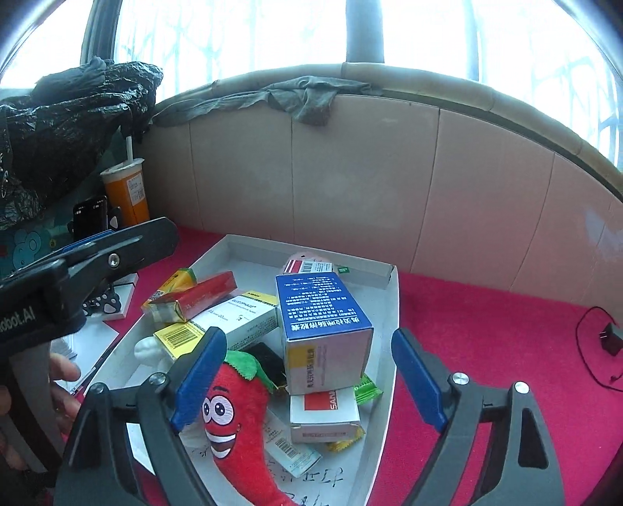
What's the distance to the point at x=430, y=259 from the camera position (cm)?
about 33.7 centimeters
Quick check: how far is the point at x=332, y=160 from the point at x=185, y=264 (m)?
about 0.281 meters
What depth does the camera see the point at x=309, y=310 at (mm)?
about 147 millimeters
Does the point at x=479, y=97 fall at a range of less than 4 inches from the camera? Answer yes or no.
no
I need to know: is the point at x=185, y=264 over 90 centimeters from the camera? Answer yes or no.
no
